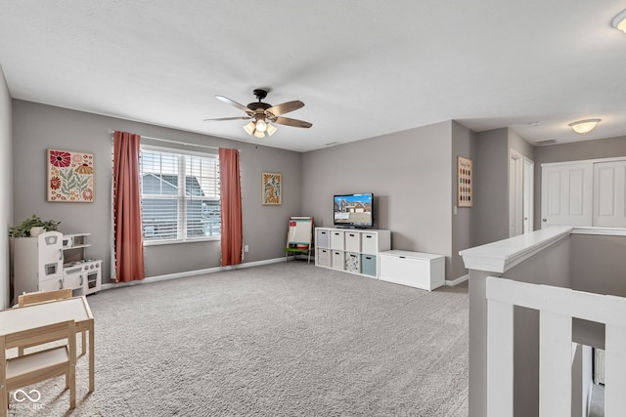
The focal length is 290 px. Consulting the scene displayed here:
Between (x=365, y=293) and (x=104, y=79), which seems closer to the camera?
(x=104, y=79)

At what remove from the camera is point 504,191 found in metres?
4.60

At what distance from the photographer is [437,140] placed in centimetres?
443

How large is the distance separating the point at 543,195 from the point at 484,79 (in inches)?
171

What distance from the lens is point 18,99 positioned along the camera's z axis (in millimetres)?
3492

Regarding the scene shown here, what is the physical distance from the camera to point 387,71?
275 centimetres

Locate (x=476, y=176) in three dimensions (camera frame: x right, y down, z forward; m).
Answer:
(2.75, -0.54, 4.92)

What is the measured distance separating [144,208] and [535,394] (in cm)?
488

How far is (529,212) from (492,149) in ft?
7.02

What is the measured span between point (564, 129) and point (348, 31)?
4.58 meters

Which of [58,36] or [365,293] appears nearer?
[58,36]

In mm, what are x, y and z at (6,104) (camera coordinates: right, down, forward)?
(-3150, -1065, 3008)

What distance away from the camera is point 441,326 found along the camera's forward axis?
2.82 m

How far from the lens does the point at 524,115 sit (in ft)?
13.2

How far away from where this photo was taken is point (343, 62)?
2568 mm

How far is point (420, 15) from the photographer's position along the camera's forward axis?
1.94 metres

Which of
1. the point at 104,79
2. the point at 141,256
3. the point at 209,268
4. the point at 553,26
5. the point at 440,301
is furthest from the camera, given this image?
the point at 209,268

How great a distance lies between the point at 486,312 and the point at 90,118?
16.3 feet

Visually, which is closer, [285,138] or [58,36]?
[58,36]

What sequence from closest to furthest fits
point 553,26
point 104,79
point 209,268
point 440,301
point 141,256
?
1. point 553,26
2. point 104,79
3. point 440,301
4. point 141,256
5. point 209,268

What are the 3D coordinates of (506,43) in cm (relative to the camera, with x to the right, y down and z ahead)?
(149, -127, 226)

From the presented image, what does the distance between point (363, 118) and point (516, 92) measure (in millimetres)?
1816

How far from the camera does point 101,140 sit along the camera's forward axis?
4.08 meters
